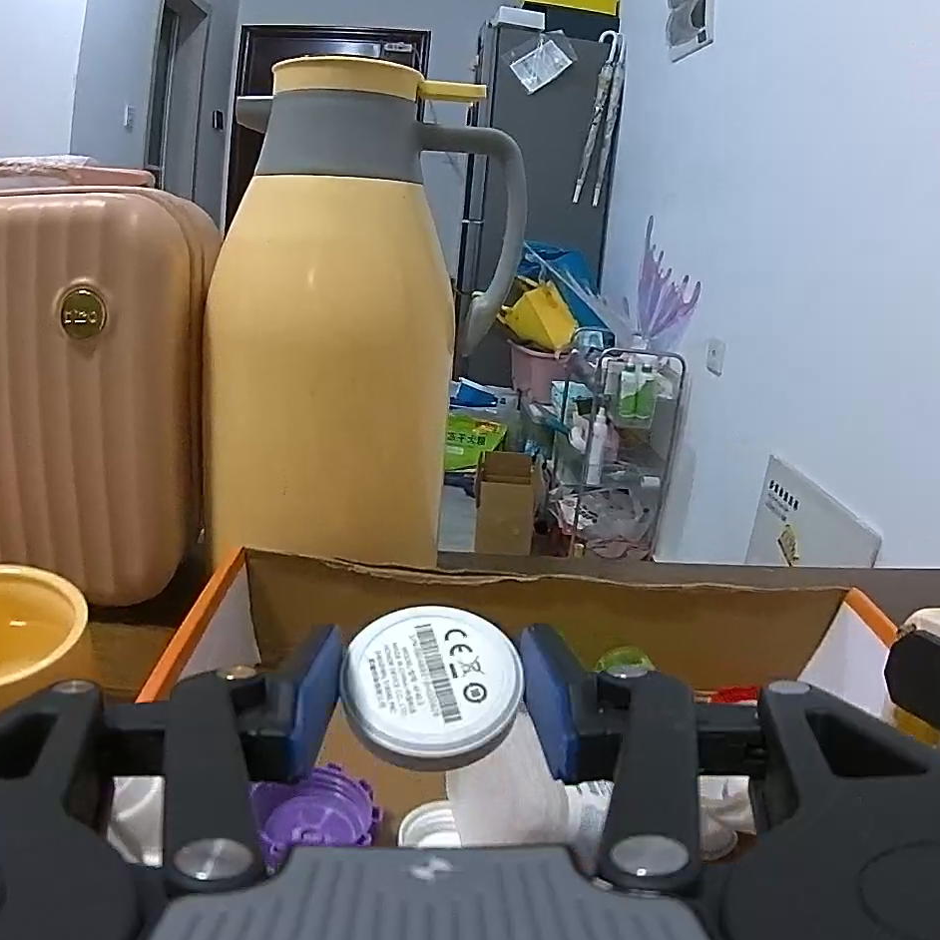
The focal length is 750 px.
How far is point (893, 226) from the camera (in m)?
1.02
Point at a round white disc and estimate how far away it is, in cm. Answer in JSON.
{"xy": [431, 683], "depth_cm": 13.9}
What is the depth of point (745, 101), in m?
1.55
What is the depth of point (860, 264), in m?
1.12
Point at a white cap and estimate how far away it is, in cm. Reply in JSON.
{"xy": [431, 826], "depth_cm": 25.5}
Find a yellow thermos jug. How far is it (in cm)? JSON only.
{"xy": [336, 350], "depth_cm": 35.6}
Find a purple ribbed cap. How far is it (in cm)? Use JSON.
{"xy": [308, 810], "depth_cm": 25.7}
